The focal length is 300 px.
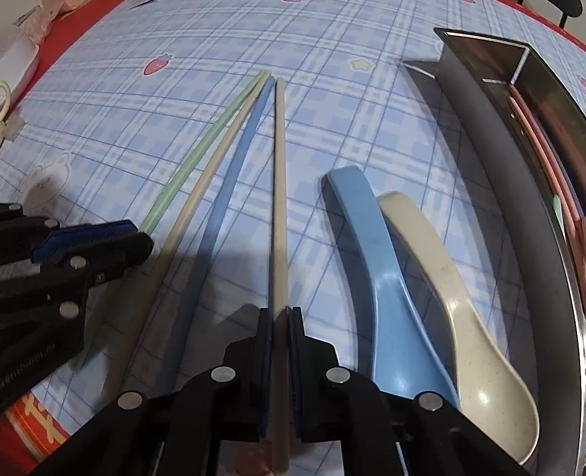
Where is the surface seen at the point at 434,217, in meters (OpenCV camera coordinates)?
(0.072, -0.011, 0.143)

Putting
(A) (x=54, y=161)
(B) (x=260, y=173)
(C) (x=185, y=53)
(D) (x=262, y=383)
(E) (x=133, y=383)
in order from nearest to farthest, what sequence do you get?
(D) (x=262, y=383)
(E) (x=133, y=383)
(B) (x=260, y=173)
(A) (x=54, y=161)
(C) (x=185, y=53)

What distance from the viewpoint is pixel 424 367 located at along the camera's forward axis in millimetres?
108

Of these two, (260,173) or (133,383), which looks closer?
(133,383)

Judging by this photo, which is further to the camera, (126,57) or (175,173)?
(126,57)

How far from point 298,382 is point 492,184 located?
5.92 inches

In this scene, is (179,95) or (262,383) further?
(179,95)

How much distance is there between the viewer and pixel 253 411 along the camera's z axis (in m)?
0.068

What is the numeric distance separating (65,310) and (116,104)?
0.198 meters

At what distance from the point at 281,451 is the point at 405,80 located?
0.758 ft

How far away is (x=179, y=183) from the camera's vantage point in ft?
0.537

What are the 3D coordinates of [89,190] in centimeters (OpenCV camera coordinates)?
(-13.8, -3.3, 17.1)

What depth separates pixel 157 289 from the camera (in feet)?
0.462

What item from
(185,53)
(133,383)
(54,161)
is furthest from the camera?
(185,53)

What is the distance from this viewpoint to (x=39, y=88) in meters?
0.251

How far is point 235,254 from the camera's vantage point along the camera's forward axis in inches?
5.69

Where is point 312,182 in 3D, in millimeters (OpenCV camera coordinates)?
(10, -29, 156)

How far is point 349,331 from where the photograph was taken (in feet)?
0.417

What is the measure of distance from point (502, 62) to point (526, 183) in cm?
13.2

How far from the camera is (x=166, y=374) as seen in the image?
4.91 inches

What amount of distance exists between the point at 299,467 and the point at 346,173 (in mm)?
139

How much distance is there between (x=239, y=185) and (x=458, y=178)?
12.3 centimetres

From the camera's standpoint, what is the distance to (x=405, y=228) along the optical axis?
0.125 metres
